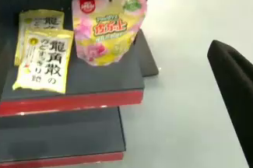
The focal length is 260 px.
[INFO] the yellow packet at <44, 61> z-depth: 66 cm
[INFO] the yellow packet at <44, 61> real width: 12 cm
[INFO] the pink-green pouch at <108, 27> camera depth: 59 cm
